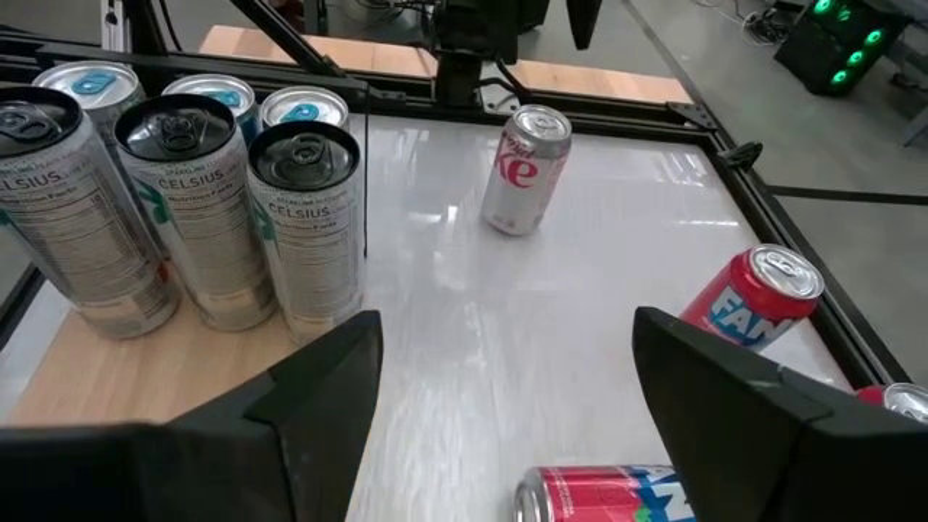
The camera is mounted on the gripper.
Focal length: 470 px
[request] After a left-right flip of the image, is the silver can near (532, 150) to the left or right of the red can near (759, 297)?
[reply] Right.
[request] Going from the bottom of the image toward the top, which do you get to later: the red can near (759, 297) or the silver-topped can near (224, 87)?
[reply] The silver-topped can.
[request] Between the claim that the silver can near (532, 150) is further left than the silver-topped can near (224, 87) and the claim that the silver-topped can near (224, 87) is further left than the silver can near (532, 150), which is correct, the first claim or the second claim?
[reply] The second claim.
[request] Cropping steadily from the left border, which object starts losing pixels first: the red can near (759, 297) or the silver-topped can near (224, 87)?
[reply] The silver-topped can.
[request] If the image is revealed gradually from the bottom up, which of the red can near (759, 297) or the silver can near (532, 150) appears first?
[reply] The red can.
